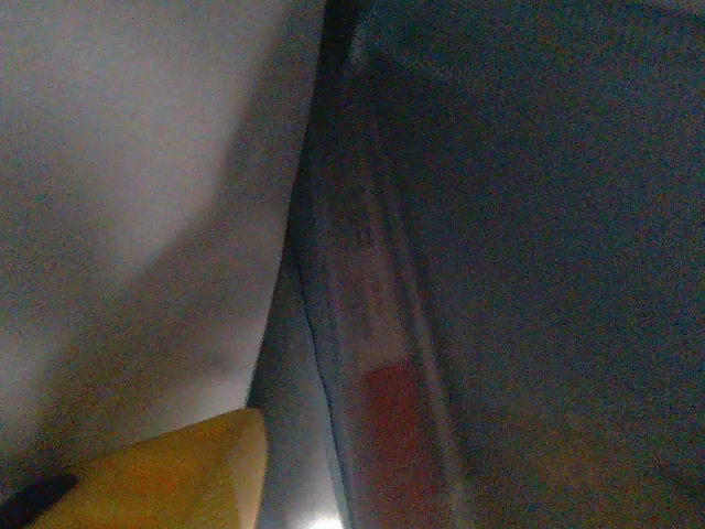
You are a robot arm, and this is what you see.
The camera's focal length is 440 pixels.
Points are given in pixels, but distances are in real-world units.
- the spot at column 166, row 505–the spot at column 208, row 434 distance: 2.1 cm.
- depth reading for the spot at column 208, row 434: 7.8 cm.
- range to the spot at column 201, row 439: 7.6 cm.
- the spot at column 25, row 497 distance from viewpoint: 5.9 cm.
